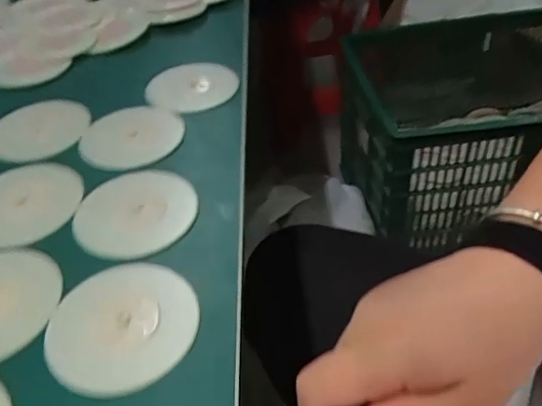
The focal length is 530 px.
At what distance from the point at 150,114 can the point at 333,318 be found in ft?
1.008

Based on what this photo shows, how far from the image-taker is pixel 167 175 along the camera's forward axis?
409mm

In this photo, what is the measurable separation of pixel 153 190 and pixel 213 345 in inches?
5.60

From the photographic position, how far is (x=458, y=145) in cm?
100.0

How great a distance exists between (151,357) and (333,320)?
0.345m

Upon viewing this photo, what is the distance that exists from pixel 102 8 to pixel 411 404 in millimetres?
588

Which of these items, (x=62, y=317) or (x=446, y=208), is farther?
(x=446, y=208)

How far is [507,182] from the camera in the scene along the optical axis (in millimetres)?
1084

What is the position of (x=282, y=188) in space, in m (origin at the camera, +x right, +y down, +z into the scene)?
(0.023, -0.030, 1.093)

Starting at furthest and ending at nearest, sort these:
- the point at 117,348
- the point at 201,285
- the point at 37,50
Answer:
the point at 37,50 > the point at 201,285 > the point at 117,348

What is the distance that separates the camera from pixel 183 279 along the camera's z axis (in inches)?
13.31

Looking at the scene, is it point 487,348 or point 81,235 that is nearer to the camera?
point 487,348

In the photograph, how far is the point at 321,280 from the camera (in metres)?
0.582

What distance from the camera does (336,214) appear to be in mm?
1272

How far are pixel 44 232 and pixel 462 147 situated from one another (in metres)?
0.825

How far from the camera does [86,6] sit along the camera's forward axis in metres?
0.646

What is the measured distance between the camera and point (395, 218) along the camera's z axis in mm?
1215

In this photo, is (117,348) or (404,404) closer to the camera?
(404,404)

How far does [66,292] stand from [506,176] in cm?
96.1

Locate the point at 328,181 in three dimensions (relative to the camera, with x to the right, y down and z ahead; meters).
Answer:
(0.141, -0.053, 1.299)

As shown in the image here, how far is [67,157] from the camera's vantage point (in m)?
0.434

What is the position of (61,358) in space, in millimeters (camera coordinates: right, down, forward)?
(-116, 85, 294)

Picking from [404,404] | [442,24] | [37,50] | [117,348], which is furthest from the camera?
[442,24]
